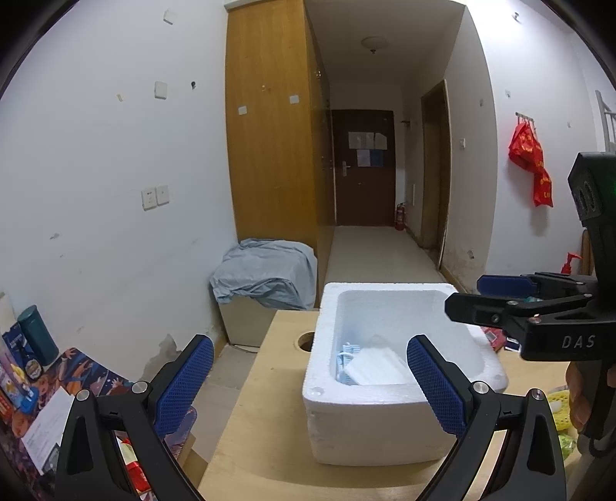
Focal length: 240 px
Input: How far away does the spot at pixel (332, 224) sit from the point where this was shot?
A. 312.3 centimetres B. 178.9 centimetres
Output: A
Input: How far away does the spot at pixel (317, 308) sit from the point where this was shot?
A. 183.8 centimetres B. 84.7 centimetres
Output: A
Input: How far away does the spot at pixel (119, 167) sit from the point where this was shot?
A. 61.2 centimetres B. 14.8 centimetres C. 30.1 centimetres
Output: A
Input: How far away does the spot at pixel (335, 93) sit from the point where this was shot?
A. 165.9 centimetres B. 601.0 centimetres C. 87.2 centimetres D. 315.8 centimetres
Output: D
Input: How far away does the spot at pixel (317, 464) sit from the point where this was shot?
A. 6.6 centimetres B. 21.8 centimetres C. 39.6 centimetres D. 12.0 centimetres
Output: B
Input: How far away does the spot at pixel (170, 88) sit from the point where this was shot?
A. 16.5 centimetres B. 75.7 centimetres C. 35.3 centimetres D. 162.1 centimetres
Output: B
